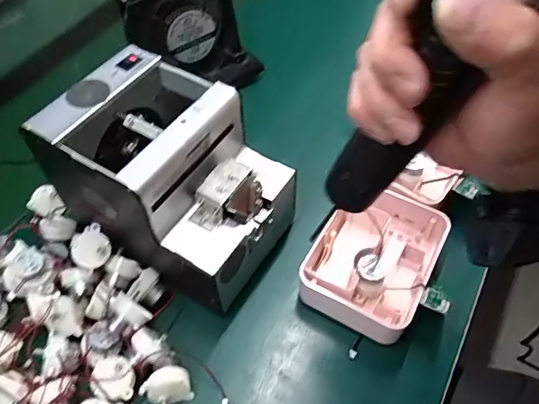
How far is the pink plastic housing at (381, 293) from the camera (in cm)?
42.3
